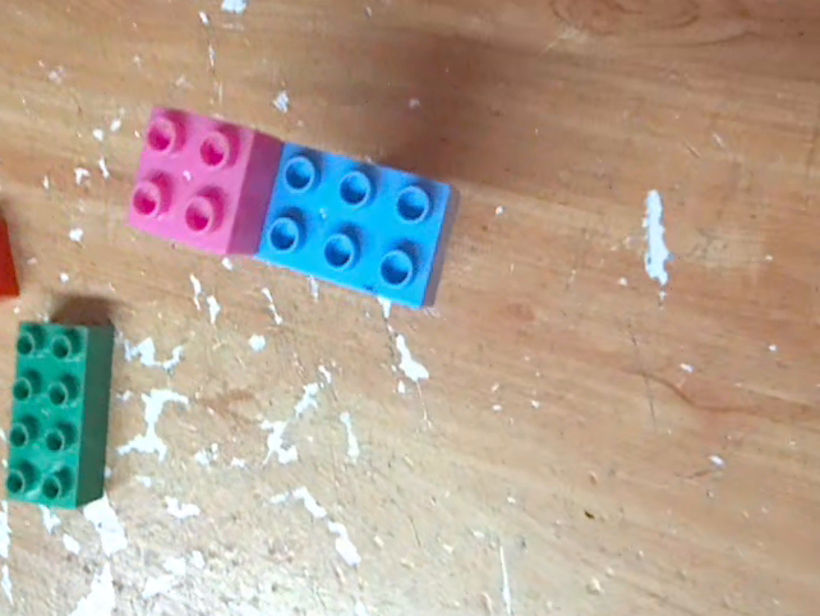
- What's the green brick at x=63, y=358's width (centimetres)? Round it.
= 4
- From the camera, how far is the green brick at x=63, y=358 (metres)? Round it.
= 0.32
